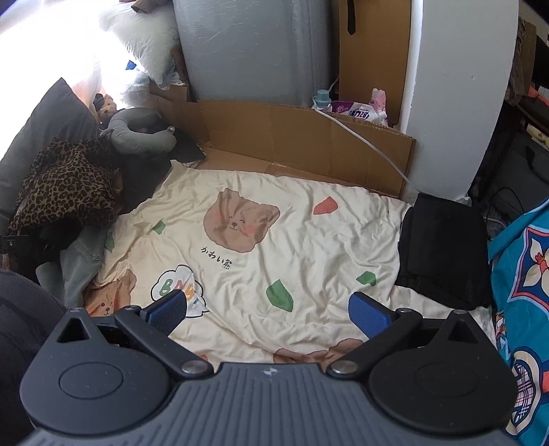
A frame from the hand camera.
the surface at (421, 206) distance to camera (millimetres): 620
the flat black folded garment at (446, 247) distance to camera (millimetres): 528
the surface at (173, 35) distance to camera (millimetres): 673
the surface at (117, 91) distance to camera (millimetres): 779
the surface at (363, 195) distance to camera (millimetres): 693
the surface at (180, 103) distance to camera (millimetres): 861
